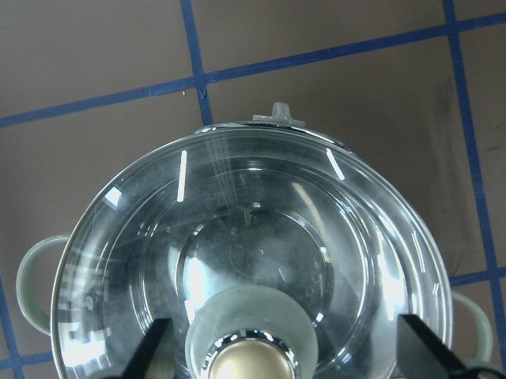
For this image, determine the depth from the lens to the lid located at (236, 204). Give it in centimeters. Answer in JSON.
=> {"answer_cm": 29.8}
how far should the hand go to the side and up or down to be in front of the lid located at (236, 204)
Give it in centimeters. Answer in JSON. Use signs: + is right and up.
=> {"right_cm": -2.8, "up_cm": 3.3}
